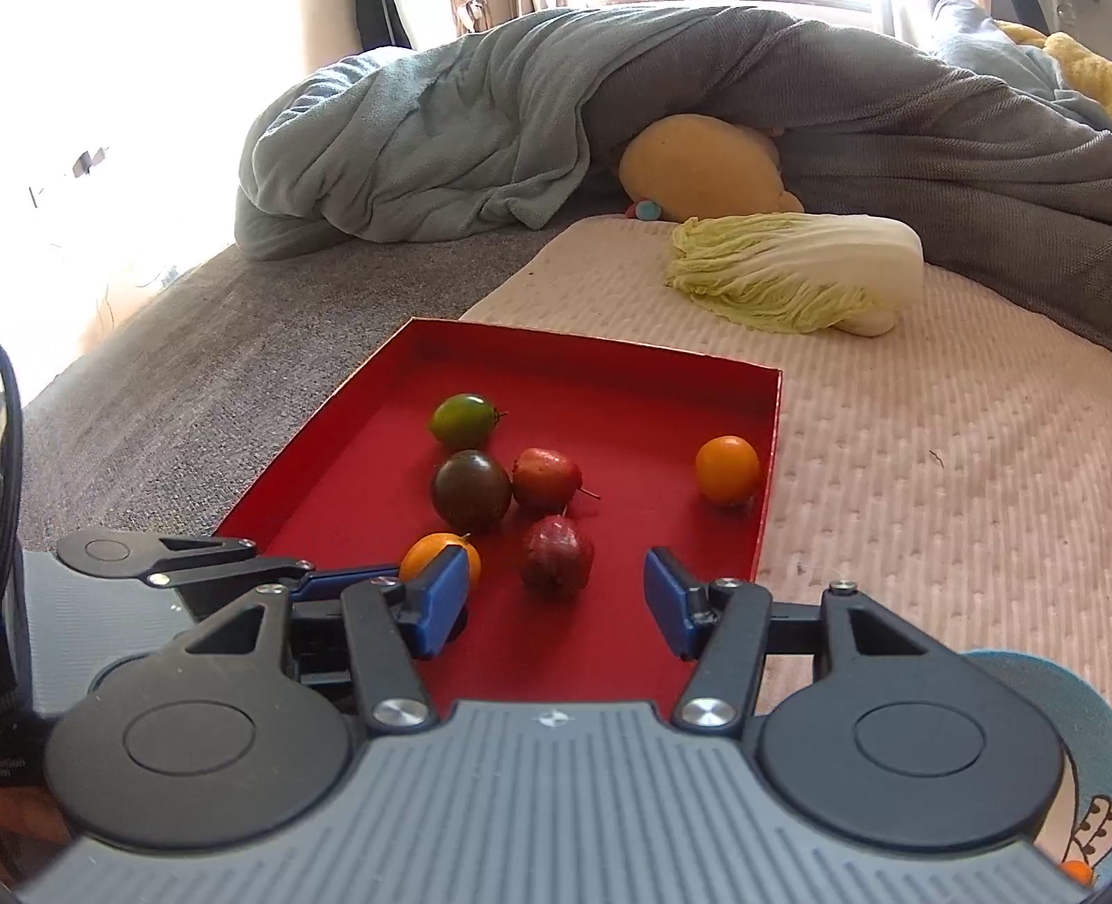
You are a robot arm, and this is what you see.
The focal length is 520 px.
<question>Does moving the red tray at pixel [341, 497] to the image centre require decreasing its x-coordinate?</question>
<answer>No.</answer>
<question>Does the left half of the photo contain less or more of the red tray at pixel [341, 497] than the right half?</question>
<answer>More.</answer>
